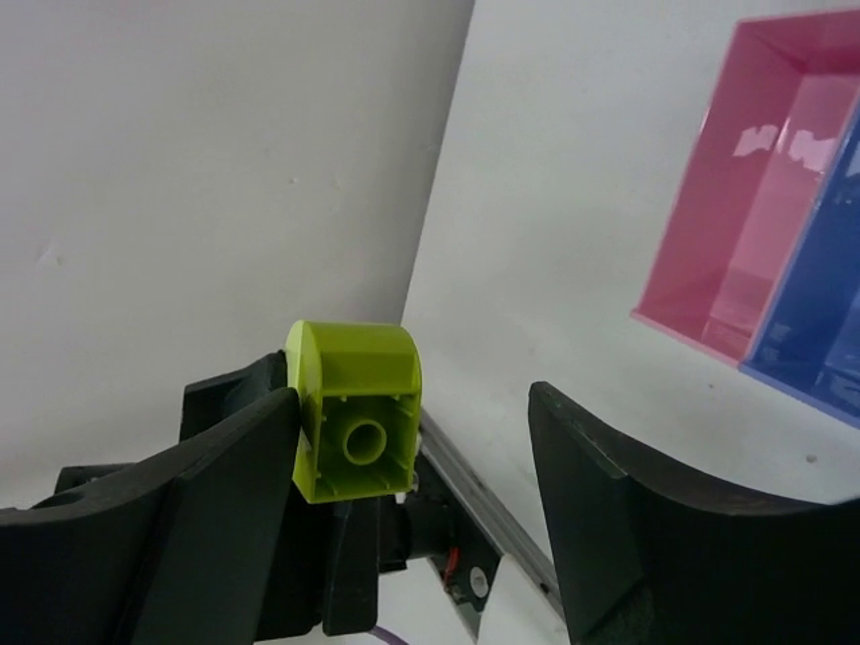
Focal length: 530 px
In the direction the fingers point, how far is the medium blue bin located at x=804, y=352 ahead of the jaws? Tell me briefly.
Something like 8.5 cm.
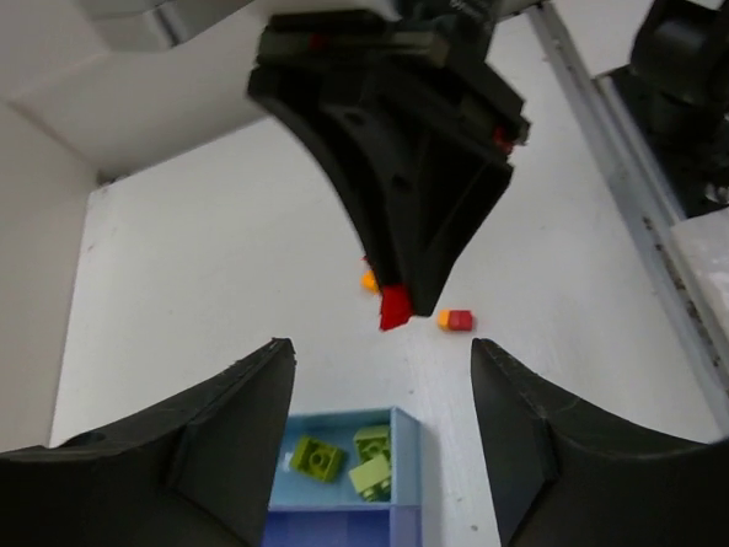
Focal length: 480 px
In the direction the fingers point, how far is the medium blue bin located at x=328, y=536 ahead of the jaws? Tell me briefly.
Something like 2.2 cm.
